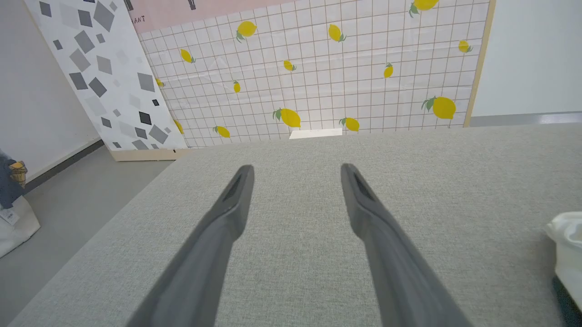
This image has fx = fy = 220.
**Question:** Okay, the lemon-patterned panel at x=318, y=68 versus the speckled board at x=104, y=77: which one's closer to the camera? Answer in a sentence.
**Answer:** Out of the lemon-patterned panel at x=318, y=68 and the speckled board at x=104, y=77, closest to the camera is the lemon-patterned panel.

**Question:** Okay, the point at x=219, y=20 versus the point at x=107, y=89: which one's closer to the camera? Answer in a sentence.
**Answer:** Out of the point at x=219, y=20 and the point at x=107, y=89, closest to the camera is the point at x=219, y=20.

**Question:** Okay, the point at x=516, y=91 versus the point at x=77, y=94: which one's closer to the camera? Answer in a sentence.
**Answer:** Out of the point at x=516, y=91 and the point at x=77, y=94, closest to the camera is the point at x=516, y=91.

**Question:** Please tell me the depth of the point at x=483, y=57 as seen from the camera. Answer in a sentence.
**Answer:** From the look of it, the point at x=483, y=57 is 726 millimetres from the camera.

**Question:** Please give distance of the lemon-patterned panel at x=318, y=68 from the point at x=516, y=91. Answer in a sentence.
**Answer:** Between the lemon-patterned panel at x=318, y=68 and the point at x=516, y=91, the distance is 890 millimetres.

**Question:** What's the camera's distance to the point at x=211, y=28? Answer in a sentence.
**Answer:** From the look of it, the point at x=211, y=28 is 847 millimetres from the camera.

**Question:** How far does the camera sit from the point at x=367, y=115? Answer in a sentence.
**Answer:** The z-distance from the camera to the point at x=367, y=115 is 919 millimetres.

**Question:** Distance of the point at x=107, y=89 relative to the speckled board at x=104, y=77? Answer in a sentence.
**Answer:** Measured point to point, the speckled board at x=104, y=77 and the point at x=107, y=89 are 62 millimetres apart.

